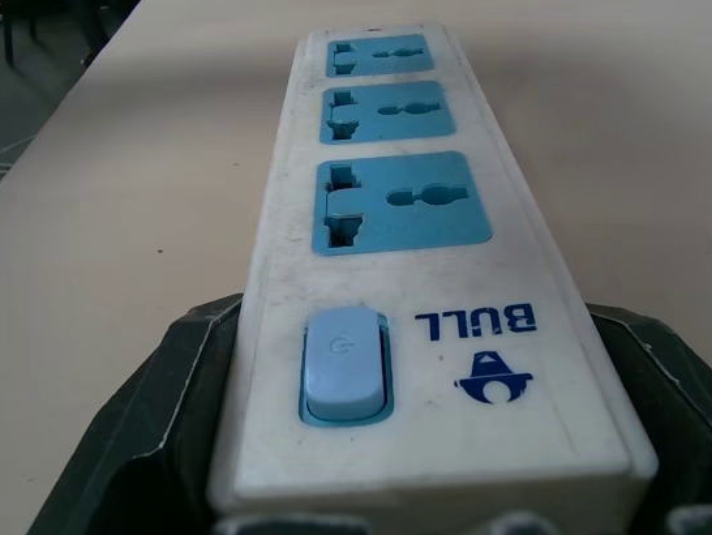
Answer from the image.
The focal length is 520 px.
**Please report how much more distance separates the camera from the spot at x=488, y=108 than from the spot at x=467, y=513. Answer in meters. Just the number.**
0.068

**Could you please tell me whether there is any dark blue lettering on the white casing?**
Yes, there is dark blue lettering printed on the white casing.

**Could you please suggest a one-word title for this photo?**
Sockets

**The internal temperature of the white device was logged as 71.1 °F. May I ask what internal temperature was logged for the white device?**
The logged internal temperature was 71.1 °F.

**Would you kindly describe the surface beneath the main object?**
It is a plain, pale beige surface that looks like a tabletop.

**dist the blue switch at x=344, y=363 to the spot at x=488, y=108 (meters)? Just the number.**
0.088

